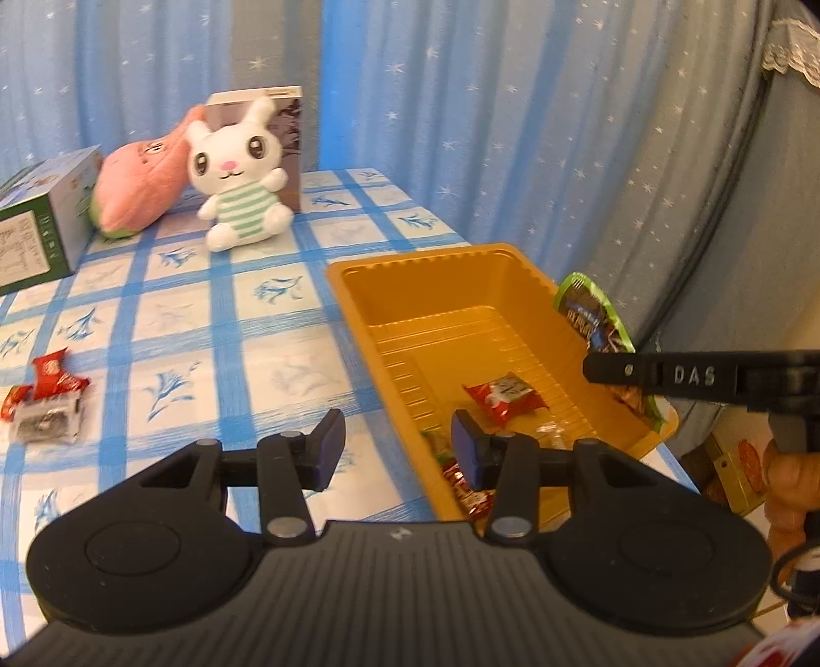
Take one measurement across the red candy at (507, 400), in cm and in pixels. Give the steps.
Actual span ≈ 3.5 cm
Opposite edges: (497, 379), (515, 417)
Span in the image = √((515 − 497)² + (417 − 379)²) = 42 px
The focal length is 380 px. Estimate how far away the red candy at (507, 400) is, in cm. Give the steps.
Distance from the camera = focal length × actual span ÷ span in the image = 380 × 3.5 ÷ 42 = 31.7 cm
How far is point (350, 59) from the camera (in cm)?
61.9
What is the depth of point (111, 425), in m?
0.255
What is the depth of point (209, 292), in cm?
39.7
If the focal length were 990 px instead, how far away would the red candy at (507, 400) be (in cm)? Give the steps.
Distance from the camera = focal length × actual span ÷ span in the image = 990 × 3.5 ÷ 42 = 82.5 cm
